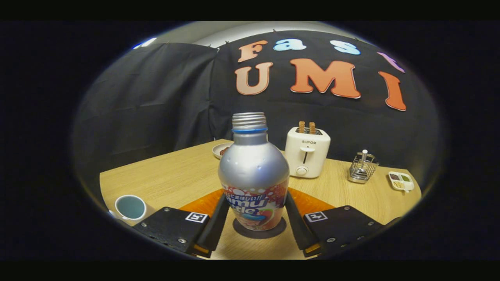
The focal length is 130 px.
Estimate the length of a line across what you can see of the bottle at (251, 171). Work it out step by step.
Actual span ≈ 6.1 cm
Edge pixels: (220, 183), (286, 159)
Apparent span = √((286 - 220)² + (183 - 159)²) = 70 px
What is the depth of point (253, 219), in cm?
11.2
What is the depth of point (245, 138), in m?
0.099
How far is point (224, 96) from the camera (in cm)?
85.6
